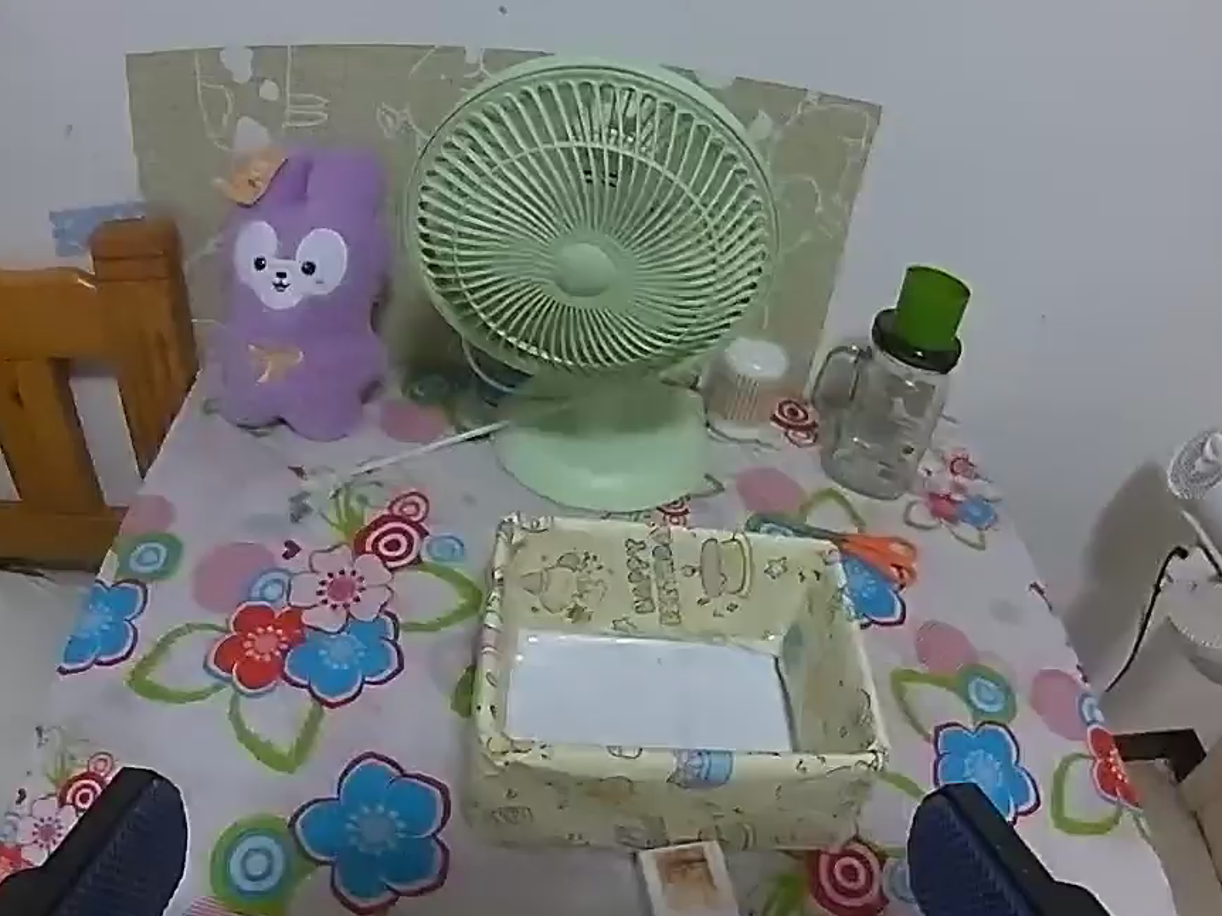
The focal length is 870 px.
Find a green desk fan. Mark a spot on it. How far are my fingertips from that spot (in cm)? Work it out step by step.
Where the fingertips would meet: at (540, 753), depth ≈ 13.1 cm
Green desk fan: at (590, 216), depth ≈ 44.3 cm
Forward = object depth − fingertip depth = 44.3 − 13.1 = 31.2 cm
Right of the fingertips ≈ 2.6 cm
Down from the fingertips ≈ -20.0 cm
Total distance = √(forward² + right² + down²) = √(31.2² + 2.6² + (-20.0)²) = 37.2 cm
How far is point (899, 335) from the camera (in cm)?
60.0
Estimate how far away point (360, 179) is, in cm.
61.1
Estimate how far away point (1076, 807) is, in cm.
46.8
